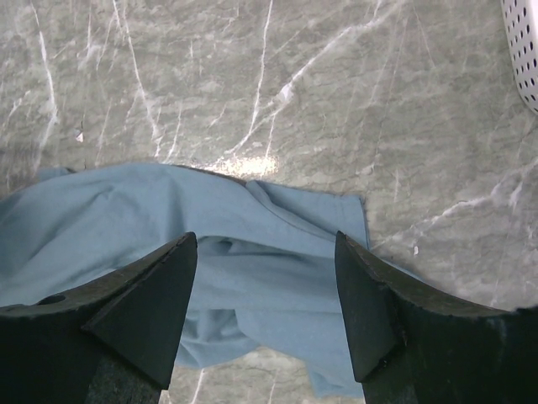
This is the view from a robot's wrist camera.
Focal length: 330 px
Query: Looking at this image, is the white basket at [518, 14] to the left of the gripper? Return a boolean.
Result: false
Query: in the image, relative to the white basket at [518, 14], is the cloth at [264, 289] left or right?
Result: left
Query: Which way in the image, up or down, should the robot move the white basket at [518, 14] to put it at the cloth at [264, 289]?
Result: down
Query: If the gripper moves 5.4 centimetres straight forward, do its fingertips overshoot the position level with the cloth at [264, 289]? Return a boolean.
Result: true
